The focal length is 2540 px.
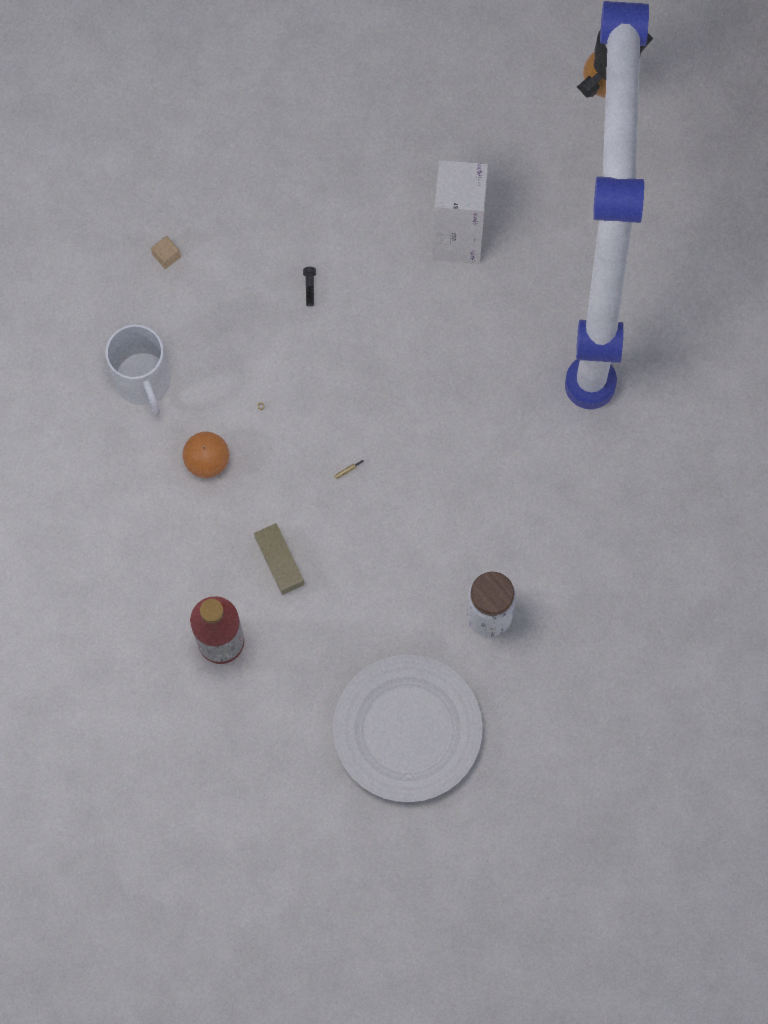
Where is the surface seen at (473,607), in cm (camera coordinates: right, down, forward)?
(11.9, 12.7, 338.5)

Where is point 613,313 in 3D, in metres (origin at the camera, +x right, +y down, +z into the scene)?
(0.301, -0.260, 3.332)

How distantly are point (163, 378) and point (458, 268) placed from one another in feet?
1.495

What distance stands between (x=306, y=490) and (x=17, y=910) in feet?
2.286

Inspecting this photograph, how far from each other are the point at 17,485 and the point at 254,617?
15.14 inches

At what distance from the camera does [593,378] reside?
3.490 metres

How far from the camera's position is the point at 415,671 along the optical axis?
11.362 ft

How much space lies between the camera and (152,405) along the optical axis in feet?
11.470

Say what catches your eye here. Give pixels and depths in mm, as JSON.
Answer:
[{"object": "bottle", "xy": [217, 629], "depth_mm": 3339}, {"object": "box", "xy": [459, 211], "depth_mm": 3458}]

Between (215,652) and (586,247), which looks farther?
(586,247)

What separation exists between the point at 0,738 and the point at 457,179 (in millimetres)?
983

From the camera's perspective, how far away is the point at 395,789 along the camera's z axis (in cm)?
341.7

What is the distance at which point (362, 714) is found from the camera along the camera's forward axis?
3.452 metres

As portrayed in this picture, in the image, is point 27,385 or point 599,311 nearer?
point 599,311

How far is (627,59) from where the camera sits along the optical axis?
3262 millimetres

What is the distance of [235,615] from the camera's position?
132.35 inches

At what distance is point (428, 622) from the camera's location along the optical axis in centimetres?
349.4
